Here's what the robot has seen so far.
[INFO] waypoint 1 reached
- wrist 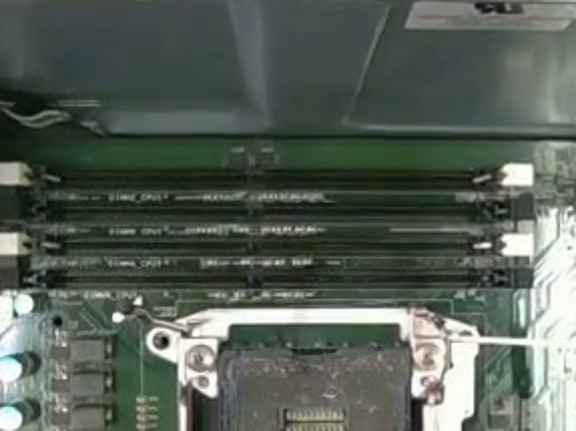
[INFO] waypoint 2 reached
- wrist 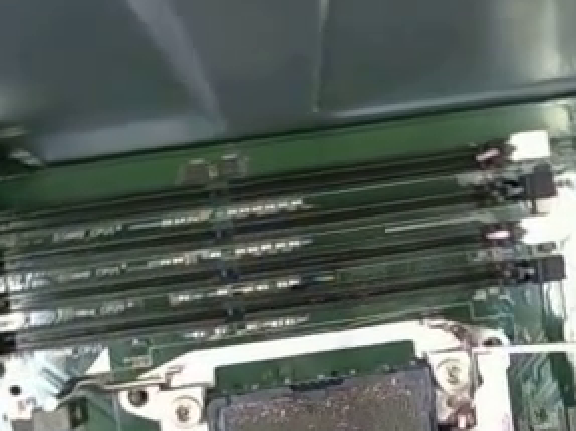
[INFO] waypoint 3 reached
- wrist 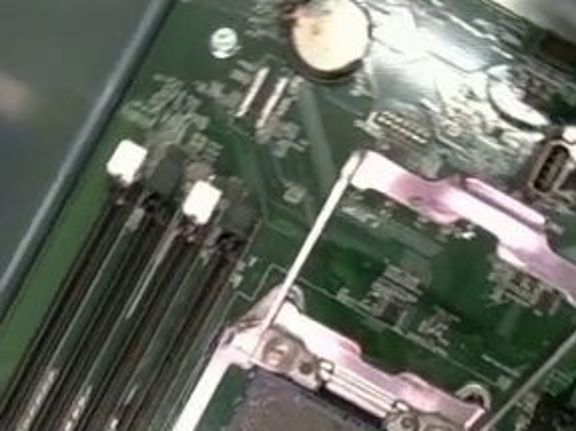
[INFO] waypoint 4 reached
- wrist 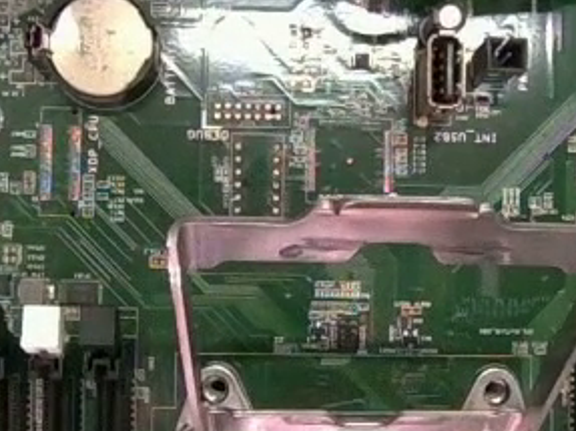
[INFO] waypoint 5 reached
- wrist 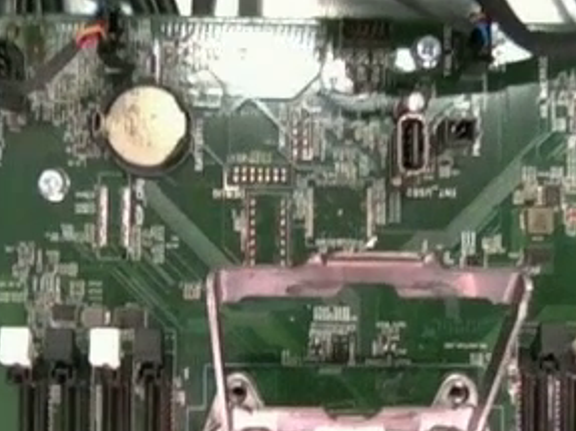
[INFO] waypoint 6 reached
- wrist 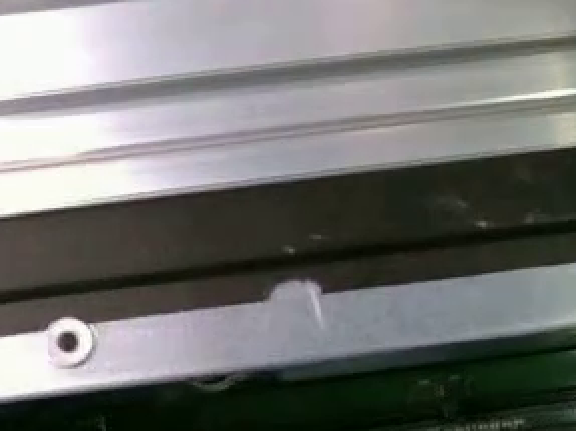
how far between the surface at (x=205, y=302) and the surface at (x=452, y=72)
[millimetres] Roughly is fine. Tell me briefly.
approx 211 mm

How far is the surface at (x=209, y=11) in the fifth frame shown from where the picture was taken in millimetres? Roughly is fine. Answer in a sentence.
It's roughly 222 mm from the lens.

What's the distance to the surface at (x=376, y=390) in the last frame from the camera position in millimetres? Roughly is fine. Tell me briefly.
Estimated at 221 mm.

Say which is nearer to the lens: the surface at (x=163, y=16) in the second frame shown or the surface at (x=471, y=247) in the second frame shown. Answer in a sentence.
That would be the surface at (x=163, y=16) in the second frame shown.

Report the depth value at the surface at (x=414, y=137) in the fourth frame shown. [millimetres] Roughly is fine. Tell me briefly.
161 mm or so.

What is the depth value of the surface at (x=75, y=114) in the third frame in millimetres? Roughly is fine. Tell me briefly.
Looks like 195 mm.

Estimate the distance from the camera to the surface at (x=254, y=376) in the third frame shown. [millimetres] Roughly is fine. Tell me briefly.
Somewhere near 205 mm.

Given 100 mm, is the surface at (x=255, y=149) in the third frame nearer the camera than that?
No

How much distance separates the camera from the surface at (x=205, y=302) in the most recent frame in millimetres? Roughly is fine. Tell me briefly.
Estimated at 81 mm.

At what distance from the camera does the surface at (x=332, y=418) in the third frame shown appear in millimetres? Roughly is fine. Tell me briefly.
Roughly 202 mm.

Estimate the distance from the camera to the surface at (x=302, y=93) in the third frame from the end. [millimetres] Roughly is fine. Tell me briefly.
About 162 mm from the camera.

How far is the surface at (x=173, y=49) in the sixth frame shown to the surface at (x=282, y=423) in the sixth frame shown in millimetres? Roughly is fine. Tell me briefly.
approx 133 mm

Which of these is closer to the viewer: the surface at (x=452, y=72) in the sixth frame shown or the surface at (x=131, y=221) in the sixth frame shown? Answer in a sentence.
The surface at (x=131, y=221) in the sixth frame shown is closer to the camera.

